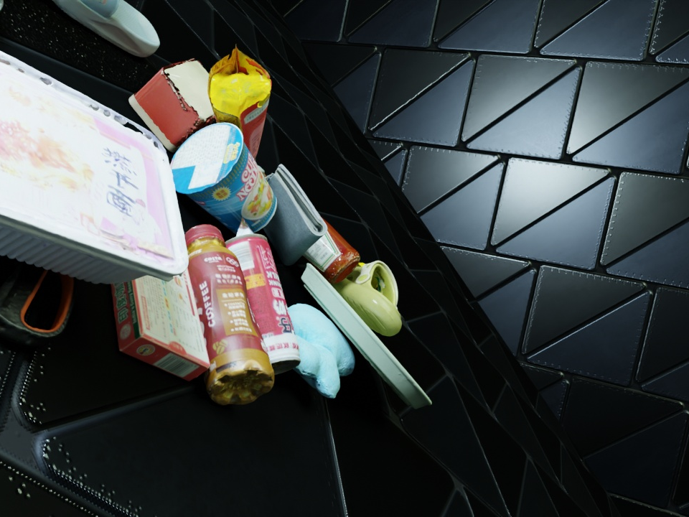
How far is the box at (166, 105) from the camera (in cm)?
84.8
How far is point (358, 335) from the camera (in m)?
0.82
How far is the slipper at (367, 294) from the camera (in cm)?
92.6
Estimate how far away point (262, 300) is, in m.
0.62
